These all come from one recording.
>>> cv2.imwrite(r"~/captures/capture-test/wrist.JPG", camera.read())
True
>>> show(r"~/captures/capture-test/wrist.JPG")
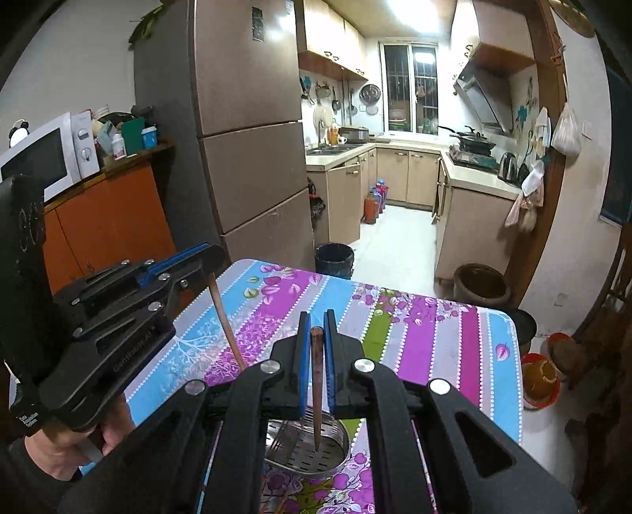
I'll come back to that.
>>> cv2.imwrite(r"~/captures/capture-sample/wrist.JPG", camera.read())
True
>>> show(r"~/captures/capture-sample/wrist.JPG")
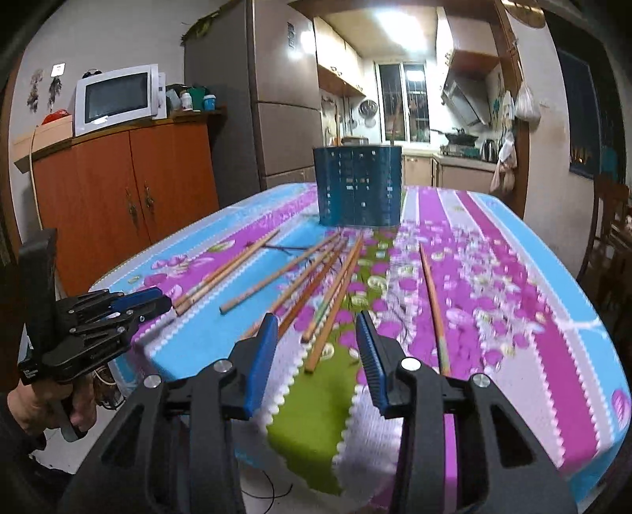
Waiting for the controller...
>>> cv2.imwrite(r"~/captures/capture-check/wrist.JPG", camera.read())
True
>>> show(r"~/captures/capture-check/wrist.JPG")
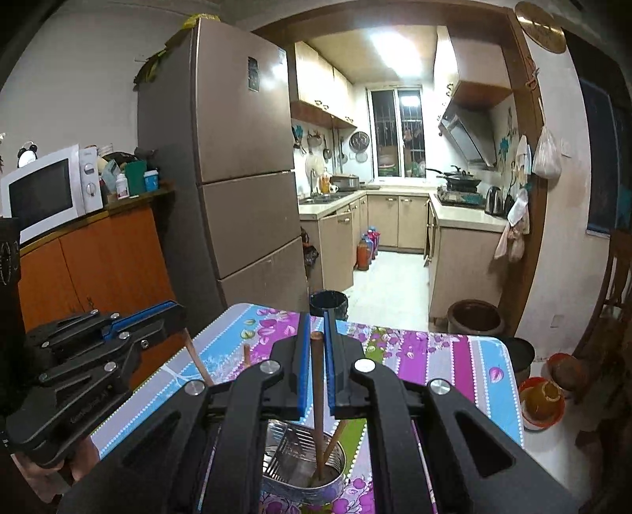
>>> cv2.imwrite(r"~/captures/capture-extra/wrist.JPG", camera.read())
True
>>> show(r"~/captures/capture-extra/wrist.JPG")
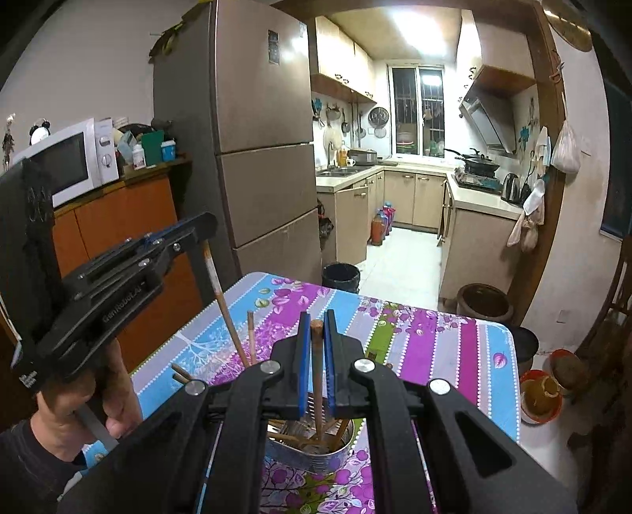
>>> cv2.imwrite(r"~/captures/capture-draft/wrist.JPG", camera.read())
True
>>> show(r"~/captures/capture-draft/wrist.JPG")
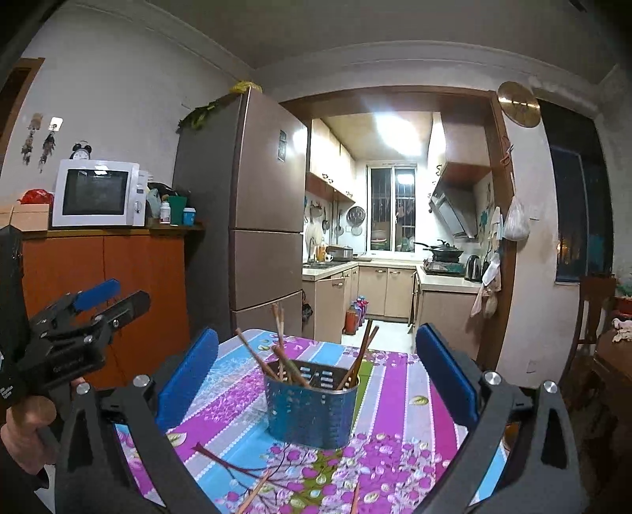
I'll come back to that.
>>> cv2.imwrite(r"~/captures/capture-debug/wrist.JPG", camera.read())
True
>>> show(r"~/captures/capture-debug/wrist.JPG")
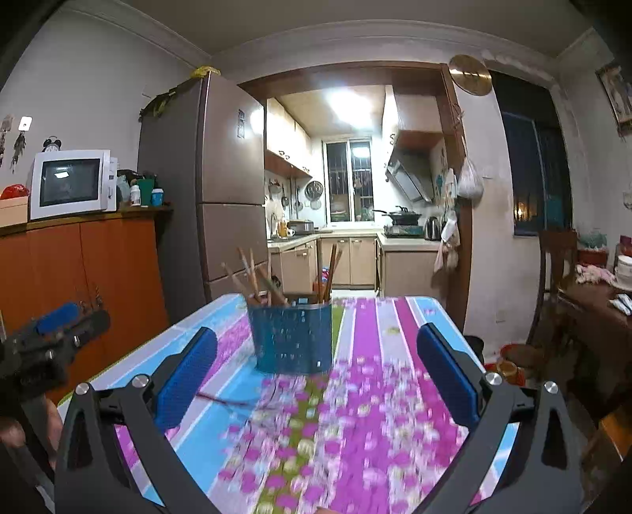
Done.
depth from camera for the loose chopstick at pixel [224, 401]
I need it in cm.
33.0cm
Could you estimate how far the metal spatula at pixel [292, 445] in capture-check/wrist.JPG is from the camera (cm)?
24.1cm
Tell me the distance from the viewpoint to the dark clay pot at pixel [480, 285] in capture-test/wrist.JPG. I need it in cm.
128.4cm
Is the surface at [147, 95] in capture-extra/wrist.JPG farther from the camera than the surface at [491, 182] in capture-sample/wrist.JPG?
no
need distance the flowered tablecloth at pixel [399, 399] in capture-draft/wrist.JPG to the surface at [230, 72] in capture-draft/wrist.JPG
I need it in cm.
220.7cm
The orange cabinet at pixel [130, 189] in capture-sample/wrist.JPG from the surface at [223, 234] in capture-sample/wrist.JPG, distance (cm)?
59.6cm
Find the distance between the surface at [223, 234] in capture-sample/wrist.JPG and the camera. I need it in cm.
44.3cm
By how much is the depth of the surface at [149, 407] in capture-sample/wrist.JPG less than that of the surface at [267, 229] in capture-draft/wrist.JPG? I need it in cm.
108.1cm
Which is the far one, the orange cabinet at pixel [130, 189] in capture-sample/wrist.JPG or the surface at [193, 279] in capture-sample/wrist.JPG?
the orange cabinet at pixel [130, 189] in capture-sample/wrist.JPG
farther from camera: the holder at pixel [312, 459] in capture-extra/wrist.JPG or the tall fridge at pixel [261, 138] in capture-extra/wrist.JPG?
the tall fridge
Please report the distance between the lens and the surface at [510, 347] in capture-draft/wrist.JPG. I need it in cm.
108.1cm
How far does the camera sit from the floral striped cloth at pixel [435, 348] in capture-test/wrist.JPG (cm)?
40.5cm
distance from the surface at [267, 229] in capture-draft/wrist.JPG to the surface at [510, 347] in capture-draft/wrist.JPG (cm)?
159.9cm
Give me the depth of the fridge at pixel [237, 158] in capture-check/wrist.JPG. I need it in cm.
81.5cm
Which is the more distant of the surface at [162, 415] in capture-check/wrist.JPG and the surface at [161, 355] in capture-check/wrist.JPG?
the surface at [161, 355] in capture-check/wrist.JPG
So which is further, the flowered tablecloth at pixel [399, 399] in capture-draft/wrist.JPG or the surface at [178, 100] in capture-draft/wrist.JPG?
the surface at [178, 100] in capture-draft/wrist.JPG
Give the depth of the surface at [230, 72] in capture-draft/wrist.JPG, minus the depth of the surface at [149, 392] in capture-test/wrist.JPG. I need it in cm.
104.6cm
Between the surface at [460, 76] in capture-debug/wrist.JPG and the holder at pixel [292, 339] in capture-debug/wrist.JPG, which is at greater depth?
the surface at [460, 76] in capture-debug/wrist.JPG
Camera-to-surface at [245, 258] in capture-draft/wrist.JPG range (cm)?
101.6cm
